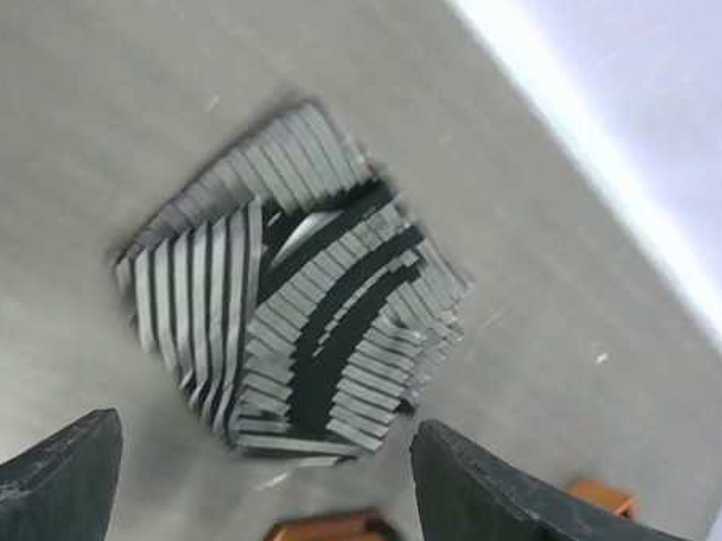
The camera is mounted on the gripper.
How far am I from the striped cloth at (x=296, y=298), measured at the fingertips?
1: 375mm
2: 604mm
3: 233mm
4: 144mm
3
